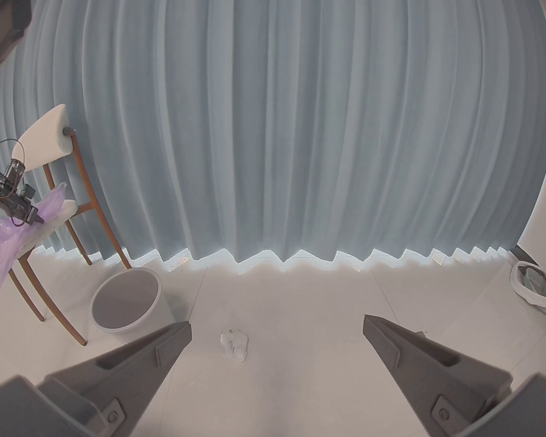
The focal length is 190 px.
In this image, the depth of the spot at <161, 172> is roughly 0.697 m.
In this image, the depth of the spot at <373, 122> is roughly 0.542 m.
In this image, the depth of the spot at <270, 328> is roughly 0.579 m.
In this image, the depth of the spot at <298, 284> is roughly 0.756 m.
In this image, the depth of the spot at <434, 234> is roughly 0.722 m.
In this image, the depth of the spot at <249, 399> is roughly 0.370 m.
